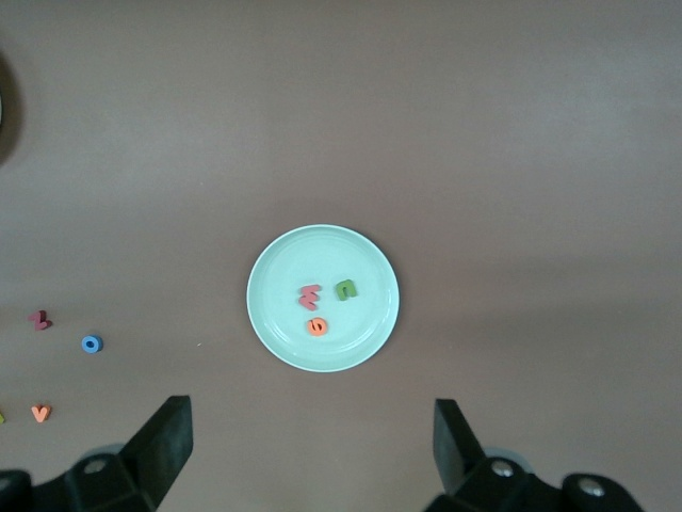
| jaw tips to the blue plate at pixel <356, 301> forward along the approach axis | 38.6 centimeters |
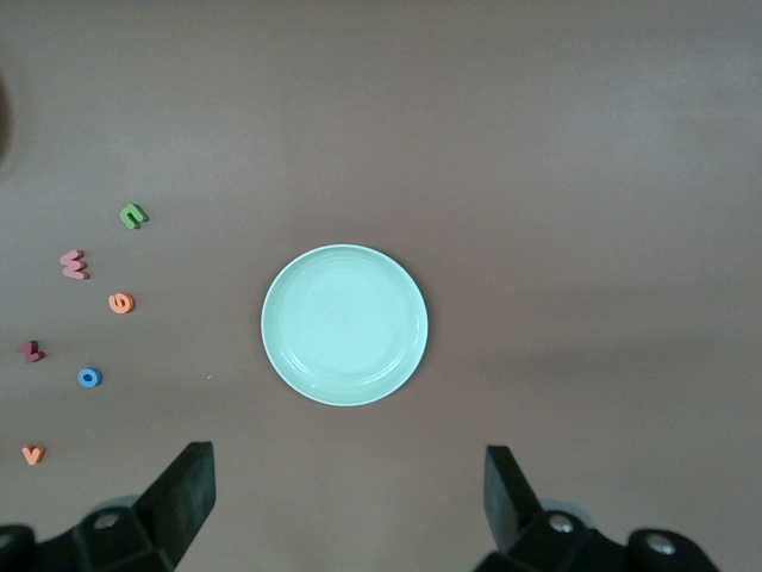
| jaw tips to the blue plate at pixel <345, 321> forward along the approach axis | 40.1 centimeters |
